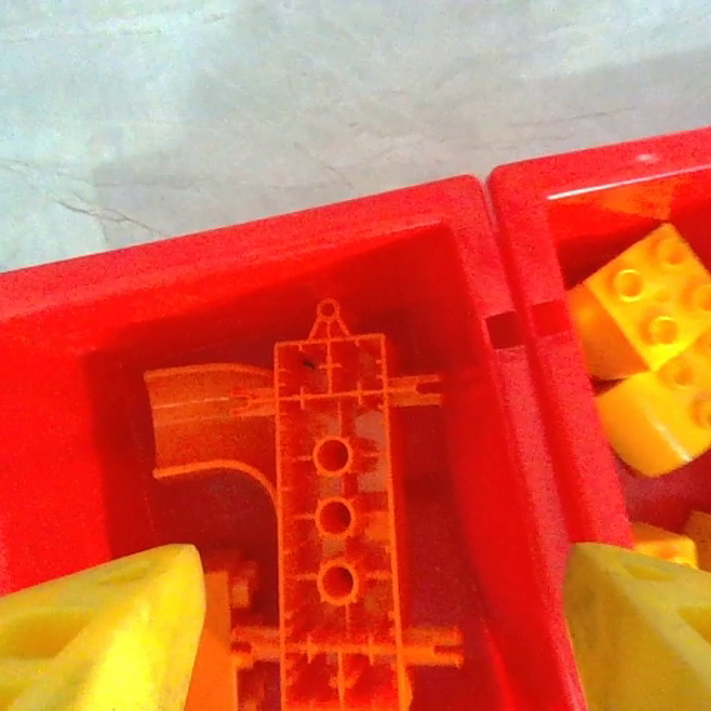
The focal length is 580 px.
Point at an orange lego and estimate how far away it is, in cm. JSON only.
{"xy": [651, 299], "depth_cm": 16.3}
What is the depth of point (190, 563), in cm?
8.7
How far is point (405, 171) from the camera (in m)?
0.207
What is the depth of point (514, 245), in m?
0.123
